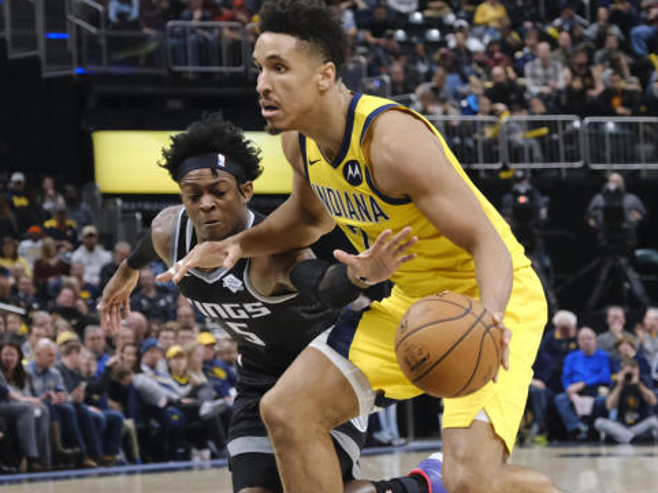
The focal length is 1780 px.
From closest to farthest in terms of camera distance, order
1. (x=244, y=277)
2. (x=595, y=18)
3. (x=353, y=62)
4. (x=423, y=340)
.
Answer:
(x=423, y=340)
(x=244, y=277)
(x=353, y=62)
(x=595, y=18)

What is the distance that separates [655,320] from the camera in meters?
16.8

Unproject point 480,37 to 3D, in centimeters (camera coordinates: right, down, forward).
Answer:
(193, -266, 2280)

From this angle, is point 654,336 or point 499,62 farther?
point 499,62

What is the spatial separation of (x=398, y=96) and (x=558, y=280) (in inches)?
111

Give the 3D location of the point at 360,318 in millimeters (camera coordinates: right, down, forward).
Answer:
(85, 196, 4821)

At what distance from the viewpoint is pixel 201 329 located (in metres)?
17.6

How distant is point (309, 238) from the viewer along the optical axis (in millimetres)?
5096

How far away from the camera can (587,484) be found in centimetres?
1068

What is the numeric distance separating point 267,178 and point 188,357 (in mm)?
5491

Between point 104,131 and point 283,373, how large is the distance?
52.6ft

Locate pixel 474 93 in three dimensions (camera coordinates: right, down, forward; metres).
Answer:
(1.70, -1.79, 20.93)

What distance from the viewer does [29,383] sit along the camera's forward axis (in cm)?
1449

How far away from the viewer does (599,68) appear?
70.9 ft

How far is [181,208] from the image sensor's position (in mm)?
5624

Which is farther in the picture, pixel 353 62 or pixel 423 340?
pixel 353 62

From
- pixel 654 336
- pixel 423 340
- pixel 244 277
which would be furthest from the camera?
pixel 654 336

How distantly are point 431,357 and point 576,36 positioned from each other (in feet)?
62.4

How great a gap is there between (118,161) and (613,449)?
8.38 metres

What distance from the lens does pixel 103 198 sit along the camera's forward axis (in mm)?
20414

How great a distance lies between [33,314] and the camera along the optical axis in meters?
16.1

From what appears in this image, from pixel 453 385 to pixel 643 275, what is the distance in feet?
52.1
